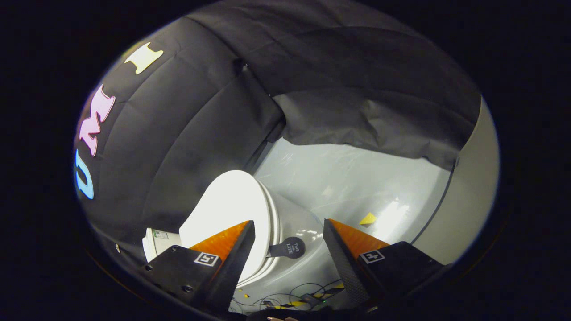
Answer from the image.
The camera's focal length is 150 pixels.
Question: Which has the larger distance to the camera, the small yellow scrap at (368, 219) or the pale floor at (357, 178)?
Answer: The pale floor is the farther one.

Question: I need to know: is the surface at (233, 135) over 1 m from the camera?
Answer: No.

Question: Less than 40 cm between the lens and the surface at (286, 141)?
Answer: No.

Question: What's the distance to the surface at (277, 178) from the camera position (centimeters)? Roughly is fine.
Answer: The surface at (277, 178) sits about 74 cm away.

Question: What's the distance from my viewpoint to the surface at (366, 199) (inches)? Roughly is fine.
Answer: That's 18 in.

